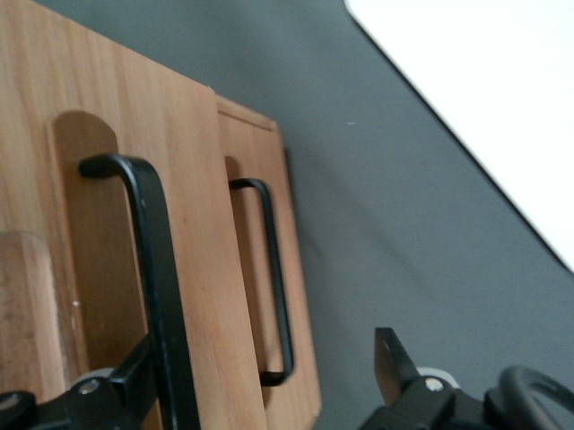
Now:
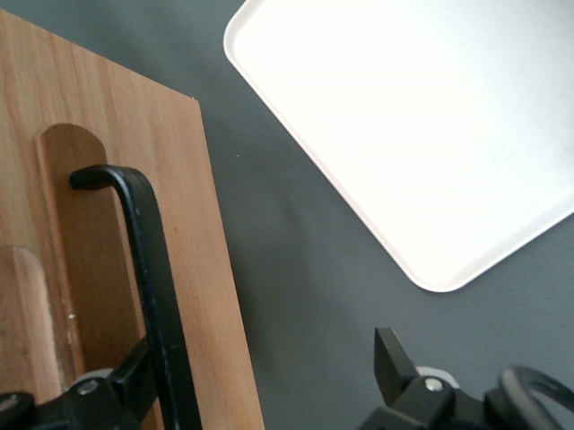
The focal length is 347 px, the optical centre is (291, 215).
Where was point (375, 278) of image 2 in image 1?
[516, 266]
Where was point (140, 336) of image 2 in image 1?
moved
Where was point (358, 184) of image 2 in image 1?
[502, 158]
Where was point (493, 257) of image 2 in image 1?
out of view
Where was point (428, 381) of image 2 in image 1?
on the gripper
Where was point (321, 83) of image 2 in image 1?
[463, 41]
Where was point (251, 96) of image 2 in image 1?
[371, 55]
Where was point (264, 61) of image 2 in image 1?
[390, 15]
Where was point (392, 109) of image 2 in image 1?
[556, 71]
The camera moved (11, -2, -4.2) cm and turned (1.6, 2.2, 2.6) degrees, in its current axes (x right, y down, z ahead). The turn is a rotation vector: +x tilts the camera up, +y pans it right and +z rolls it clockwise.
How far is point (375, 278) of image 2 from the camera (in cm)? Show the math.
Same point in image 1: (516, 266)
Lens distortion: small
With the camera's turn undone = (516, 266) rotated by (-1.6, -2.2, -2.6) degrees = (501, 265)
Disparity in x = 501 - 375 = 126 px
Pixels from centre = 501 - 291 = 210 px
Depth = (focal length · move right - pixels from centre · move ahead) / disparity = (347 · 11 - 210 · (-4.2)) / 126 = (3817 - (-882)) / 126 = 4699 / 126 = 37.3 cm
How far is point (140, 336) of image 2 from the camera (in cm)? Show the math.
Same point in image 1: it moved, so can't triangulate
Estimated depth ≈ 15.1 cm
